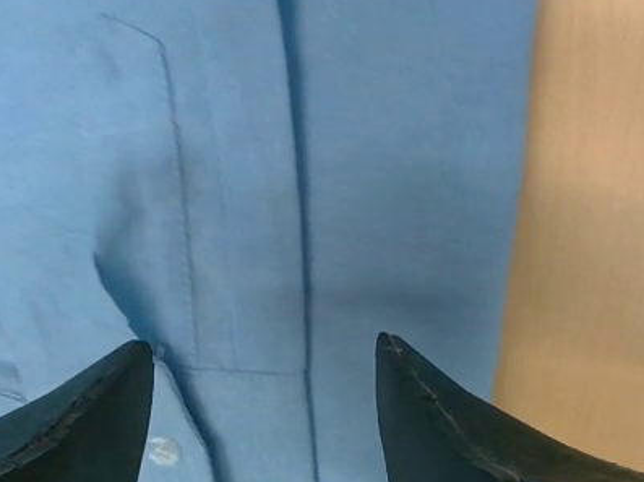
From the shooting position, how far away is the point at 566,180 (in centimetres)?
15.0

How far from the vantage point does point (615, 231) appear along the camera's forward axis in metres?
0.152

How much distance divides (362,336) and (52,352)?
10.7 cm

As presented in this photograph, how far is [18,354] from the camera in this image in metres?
0.211

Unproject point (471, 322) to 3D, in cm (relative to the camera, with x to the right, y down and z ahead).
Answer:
(3.6, 2.0, 15.6)

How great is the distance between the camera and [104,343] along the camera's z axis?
0.643 ft

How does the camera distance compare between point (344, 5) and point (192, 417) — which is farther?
point (192, 417)

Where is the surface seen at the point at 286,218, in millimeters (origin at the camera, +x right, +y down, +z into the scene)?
(-9, -6, 160)

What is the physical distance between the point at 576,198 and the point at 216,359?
0.345ft

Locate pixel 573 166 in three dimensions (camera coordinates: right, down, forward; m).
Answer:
(0.056, -0.017, 0.148)

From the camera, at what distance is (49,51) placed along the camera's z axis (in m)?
0.167

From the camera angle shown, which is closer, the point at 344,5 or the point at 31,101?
the point at 344,5

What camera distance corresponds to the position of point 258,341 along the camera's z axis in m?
0.178

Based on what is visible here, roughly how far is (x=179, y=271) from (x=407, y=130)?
7.4 cm

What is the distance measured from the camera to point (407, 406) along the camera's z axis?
111 mm

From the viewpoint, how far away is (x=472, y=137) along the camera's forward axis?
0.144m

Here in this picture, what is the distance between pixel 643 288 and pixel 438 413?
84 mm

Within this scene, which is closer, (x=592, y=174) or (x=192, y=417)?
(x=592, y=174)

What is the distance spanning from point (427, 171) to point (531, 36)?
0.035 metres

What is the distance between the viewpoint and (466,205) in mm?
147

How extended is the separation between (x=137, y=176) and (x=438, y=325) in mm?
88
